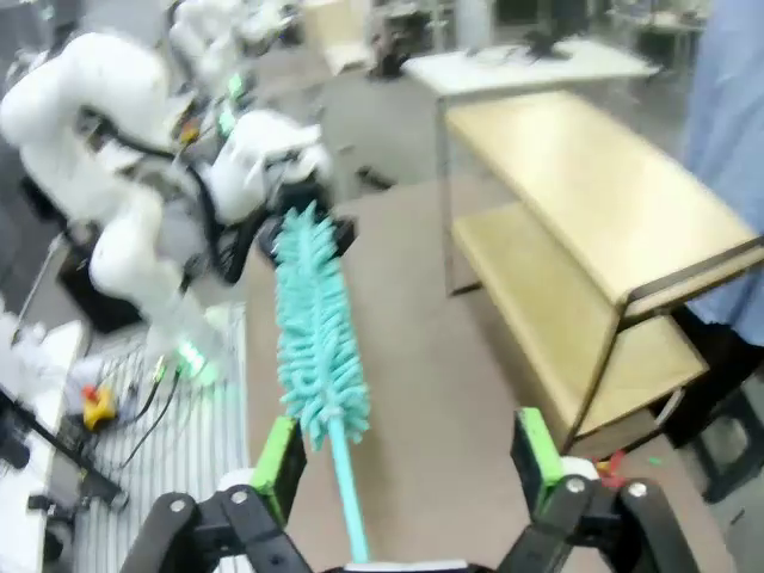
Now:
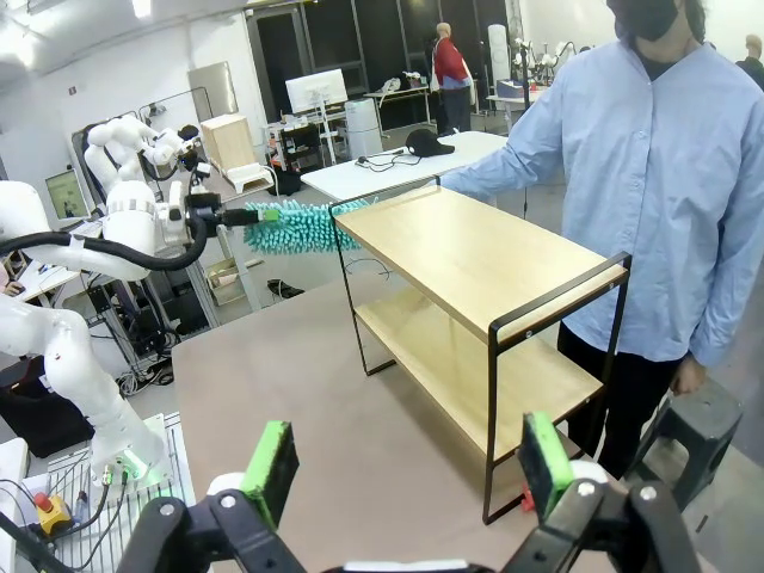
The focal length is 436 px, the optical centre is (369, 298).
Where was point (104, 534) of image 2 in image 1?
[149, 432]
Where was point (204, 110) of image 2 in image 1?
out of view
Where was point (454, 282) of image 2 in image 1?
[577, 223]
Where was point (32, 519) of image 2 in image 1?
[78, 410]
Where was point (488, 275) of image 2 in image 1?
[619, 223]
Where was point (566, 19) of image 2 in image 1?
out of view
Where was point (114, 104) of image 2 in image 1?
out of view
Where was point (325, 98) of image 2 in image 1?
out of view
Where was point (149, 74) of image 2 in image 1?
out of view
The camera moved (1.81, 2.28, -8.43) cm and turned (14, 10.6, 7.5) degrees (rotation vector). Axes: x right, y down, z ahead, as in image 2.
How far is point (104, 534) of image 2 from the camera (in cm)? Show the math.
Same point in image 1: (149, 432)
Lens distortion: too large to triangulate
Depth: about 74.5 cm
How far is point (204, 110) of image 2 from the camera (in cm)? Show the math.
Same point in image 1: out of view, so can't triangulate
Depth: about 512.6 cm
